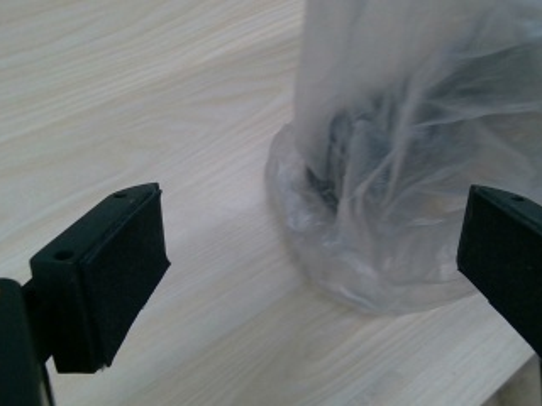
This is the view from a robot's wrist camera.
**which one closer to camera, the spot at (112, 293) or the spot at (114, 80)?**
spot at (112, 293)

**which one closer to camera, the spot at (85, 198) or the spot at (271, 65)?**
spot at (85, 198)

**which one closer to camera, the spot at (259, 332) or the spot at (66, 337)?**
spot at (66, 337)

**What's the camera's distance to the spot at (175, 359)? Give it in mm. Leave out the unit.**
194

